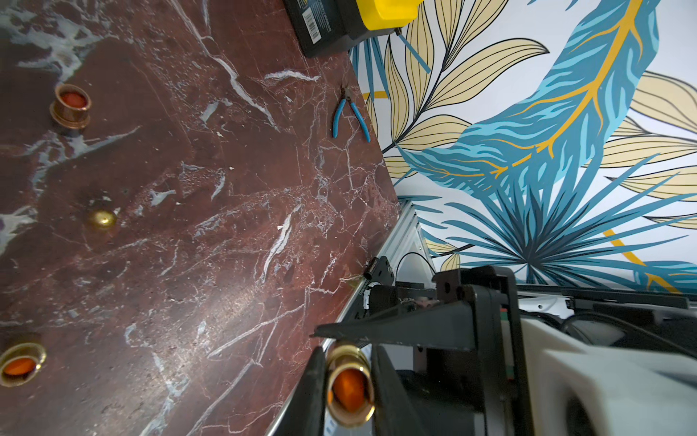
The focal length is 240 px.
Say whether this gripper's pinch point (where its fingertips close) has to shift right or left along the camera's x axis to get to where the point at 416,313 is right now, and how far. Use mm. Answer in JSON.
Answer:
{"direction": "right", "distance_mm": 35}

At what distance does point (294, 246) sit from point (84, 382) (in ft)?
0.797

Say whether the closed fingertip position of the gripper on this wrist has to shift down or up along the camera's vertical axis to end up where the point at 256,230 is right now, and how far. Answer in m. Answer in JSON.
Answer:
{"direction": "up", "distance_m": 0.033}

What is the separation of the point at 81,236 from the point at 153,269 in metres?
0.059

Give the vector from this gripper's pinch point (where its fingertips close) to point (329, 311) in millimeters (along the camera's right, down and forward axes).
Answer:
(-33, 106, 338)

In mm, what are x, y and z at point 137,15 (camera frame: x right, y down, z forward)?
(-216, -194, 250)

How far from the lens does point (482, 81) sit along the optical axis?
48.7 centimetres

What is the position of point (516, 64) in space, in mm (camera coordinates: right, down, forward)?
(310, -262, 447)

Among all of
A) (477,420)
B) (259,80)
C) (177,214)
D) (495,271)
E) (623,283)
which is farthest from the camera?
(623,283)

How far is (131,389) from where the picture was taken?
0.227 m

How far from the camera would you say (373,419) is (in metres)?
0.083

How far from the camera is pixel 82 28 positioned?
21.9 centimetres

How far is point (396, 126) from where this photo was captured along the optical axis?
2.070 feet

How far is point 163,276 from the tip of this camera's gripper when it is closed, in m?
0.247

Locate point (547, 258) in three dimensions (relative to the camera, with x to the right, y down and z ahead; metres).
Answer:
(0.497, 0.095, 0.605)

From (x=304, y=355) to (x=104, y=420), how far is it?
229 mm

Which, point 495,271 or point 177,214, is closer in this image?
point 495,271

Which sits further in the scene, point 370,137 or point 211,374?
point 370,137

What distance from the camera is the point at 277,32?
1.275ft

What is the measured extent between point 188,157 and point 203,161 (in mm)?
15

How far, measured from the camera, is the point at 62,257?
20.1 cm

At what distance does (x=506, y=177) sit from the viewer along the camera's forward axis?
0.558 m

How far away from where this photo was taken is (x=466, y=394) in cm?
12.1

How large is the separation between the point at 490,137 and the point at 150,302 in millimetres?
632

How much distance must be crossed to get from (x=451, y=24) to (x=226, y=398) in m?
0.671

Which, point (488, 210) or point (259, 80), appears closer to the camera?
point (259, 80)

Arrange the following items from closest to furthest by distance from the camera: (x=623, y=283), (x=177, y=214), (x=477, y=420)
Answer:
(x=477, y=420) < (x=177, y=214) < (x=623, y=283)
